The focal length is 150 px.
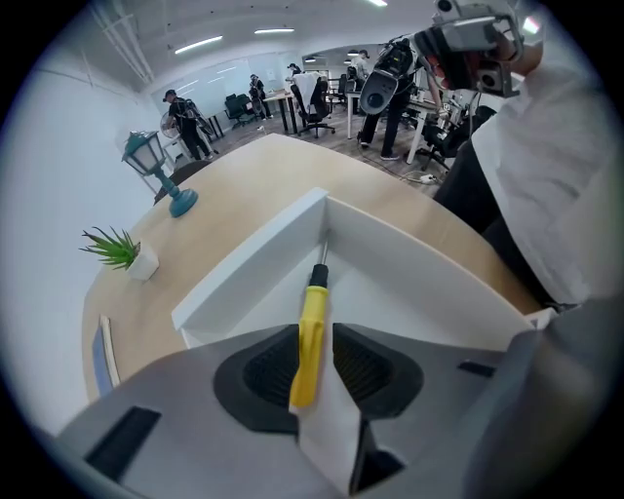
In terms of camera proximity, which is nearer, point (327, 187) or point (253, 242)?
point (253, 242)

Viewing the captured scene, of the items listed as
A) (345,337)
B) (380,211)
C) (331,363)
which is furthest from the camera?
(380,211)

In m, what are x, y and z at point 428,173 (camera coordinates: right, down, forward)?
(1.362, -0.905, 1.368)

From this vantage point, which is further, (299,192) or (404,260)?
(299,192)

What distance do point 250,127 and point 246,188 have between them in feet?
15.618

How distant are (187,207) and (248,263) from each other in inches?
10.98

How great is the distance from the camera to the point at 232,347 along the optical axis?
0.063 metres

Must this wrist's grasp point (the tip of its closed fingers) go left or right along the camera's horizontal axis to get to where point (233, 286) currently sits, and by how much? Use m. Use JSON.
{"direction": "left", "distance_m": 0.070}

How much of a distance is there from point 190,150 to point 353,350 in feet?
12.220

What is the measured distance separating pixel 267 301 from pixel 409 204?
9.17 inches

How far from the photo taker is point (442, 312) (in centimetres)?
10.4

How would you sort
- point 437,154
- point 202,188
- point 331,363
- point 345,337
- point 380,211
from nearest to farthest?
point 345,337
point 331,363
point 380,211
point 202,188
point 437,154

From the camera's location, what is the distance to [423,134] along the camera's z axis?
1.232 m

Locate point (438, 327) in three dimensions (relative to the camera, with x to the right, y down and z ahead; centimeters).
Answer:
(12.1, 7.6, 10.8)

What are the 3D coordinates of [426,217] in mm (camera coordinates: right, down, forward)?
(163, -46, 179)

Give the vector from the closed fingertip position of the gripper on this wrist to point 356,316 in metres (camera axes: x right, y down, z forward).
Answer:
(0.032, 0.009, 0.017)

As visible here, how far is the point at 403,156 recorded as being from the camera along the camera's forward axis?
5.235 ft

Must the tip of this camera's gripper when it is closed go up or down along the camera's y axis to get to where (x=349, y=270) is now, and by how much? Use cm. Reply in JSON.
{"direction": "up", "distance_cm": 3.2}

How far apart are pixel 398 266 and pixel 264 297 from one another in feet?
0.422

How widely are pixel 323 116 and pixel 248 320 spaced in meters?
2.736

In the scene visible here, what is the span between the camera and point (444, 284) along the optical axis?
9.1 cm

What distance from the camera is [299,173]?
259mm

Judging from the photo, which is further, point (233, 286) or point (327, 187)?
point (327, 187)

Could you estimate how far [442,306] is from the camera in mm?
102

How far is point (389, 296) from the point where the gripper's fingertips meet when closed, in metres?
0.070

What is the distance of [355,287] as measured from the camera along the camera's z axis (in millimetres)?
141

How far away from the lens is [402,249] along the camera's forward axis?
10.5 cm
